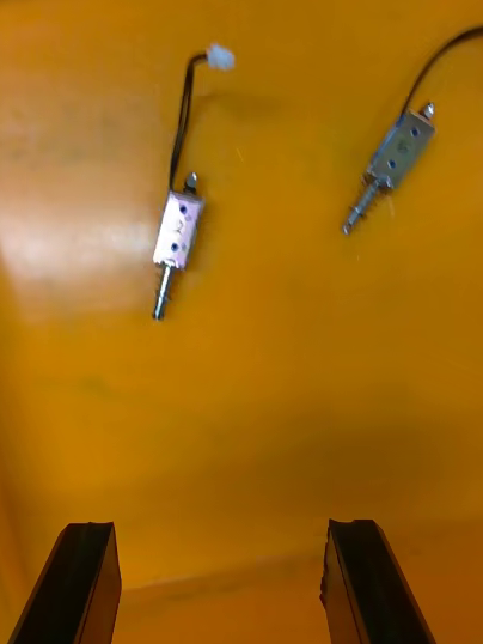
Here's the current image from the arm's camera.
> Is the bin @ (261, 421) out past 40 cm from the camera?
no
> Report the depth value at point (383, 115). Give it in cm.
19.9
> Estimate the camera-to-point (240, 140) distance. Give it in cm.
19.6
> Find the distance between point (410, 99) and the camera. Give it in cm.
19.9
